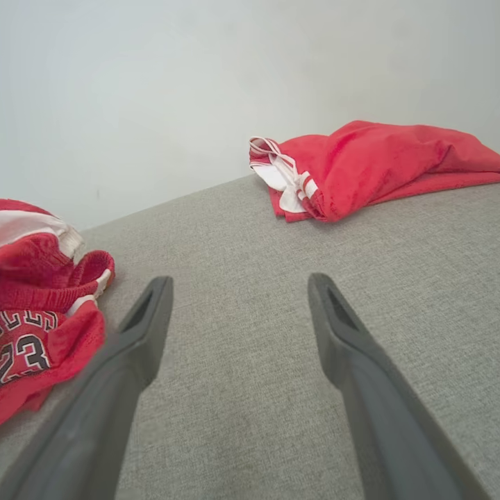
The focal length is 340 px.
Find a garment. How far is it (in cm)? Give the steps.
Position in the image: (373, 164)
Endpoints: (267, 183), (488, 148)
Apparent span = sqrt((488 - 267)^2 + (183 - 148)^2) = 224 px
True span ≈ 19.7 cm
Distance = focal length * true span / apparent span = 340 * 19.7 / 224 = 29.9 cm
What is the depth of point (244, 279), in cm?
24.9
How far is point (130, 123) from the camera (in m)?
0.528
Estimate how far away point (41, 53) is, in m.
0.464
